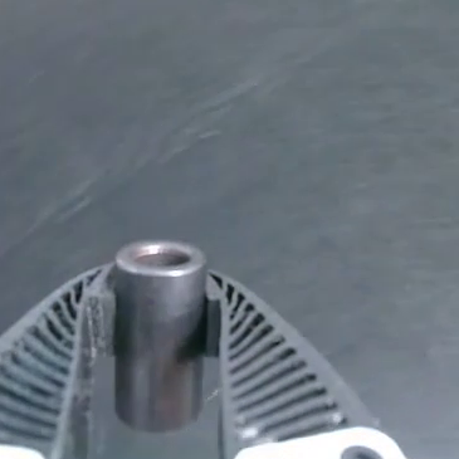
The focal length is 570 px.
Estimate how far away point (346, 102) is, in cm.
30.0
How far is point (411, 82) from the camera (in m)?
0.30
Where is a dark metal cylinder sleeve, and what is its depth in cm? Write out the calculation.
Pixel: (155, 335)
Edges: (158, 242), (158, 431)
Size in pixels = 431 - 242 = 189 px
Physical size ≈ 4.2 cm
Depth = focal length * physical size / size in pixels = 570 * 4.2 / 189 = 12.7 cm
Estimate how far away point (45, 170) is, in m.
0.29
